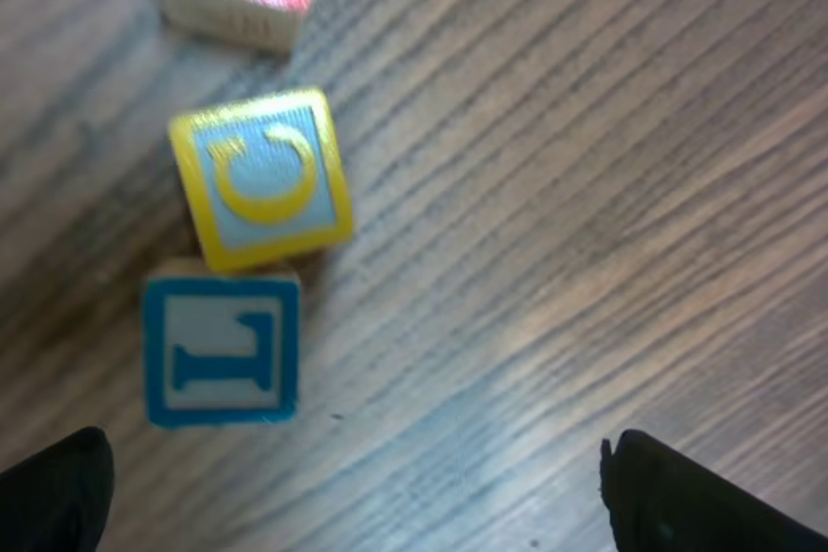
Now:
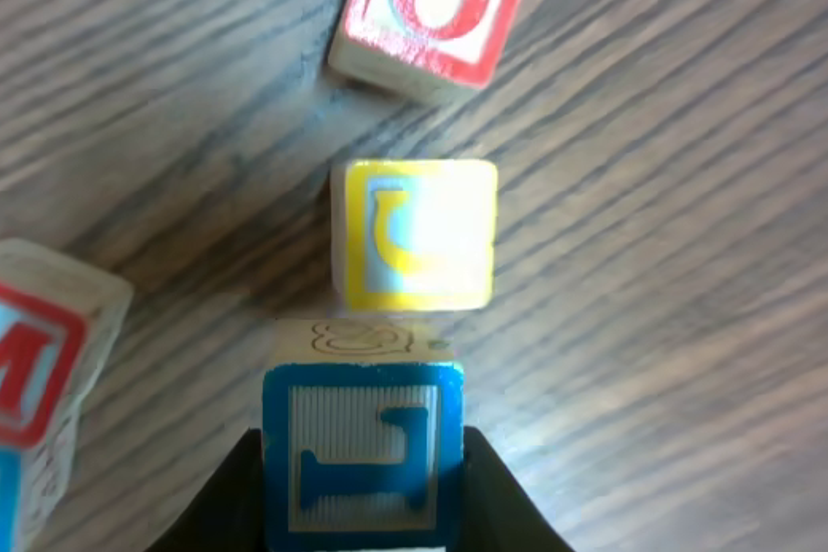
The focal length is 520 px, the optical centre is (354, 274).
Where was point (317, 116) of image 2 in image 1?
[165, 75]
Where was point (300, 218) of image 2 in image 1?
[162, 183]
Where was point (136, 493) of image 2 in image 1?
hidden
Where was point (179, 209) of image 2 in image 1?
[30, 186]
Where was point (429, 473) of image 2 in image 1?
moved
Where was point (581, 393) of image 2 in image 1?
[486, 332]
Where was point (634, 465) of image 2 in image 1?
[551, 399]
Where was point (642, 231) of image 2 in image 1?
[520, 160]
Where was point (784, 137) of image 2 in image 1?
[643, 54]
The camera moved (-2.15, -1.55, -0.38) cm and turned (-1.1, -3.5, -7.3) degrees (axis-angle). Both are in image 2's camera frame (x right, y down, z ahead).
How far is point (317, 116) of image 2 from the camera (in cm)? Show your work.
Same point in image 1: (165, 75)
Lens distortion: small
Corrected for the turn = (165, 75) rotated by (1.1, 3.5, 7.3) degrees = (226, 47)
Shift in x = 226 - 317 = -91 px
Pixels from centre = 226 - 354 = -128 px
Depth = (focal length * move right - pixels from centre * move ahead) / shift = (520 * (-2.15) - (-128) * (-0.38)) / (-91) = (-1118 - 48.64) / (-91) = -1166.64 / (-91) = 12.8 cm
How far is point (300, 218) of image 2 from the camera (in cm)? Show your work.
Same point in image 1: (162, 183)
Lens distortion: small
Corrected for the turn = (162, 183) rotated by (1.1, 3.5, 7.3) degrees = (210, 153)
Shift in x = 210 - 300 = -90 px
Pixels from centre = 210 - 354 = -144 px
Depth = (focal length * move right - pixels from centre * move ahead) / shift = (520 * (-2.15) - (-144) * (-0.38)) / (-90) = (-1118 - 54.72) / (-90) = -1172.72 / (-90) = 13.0 cm
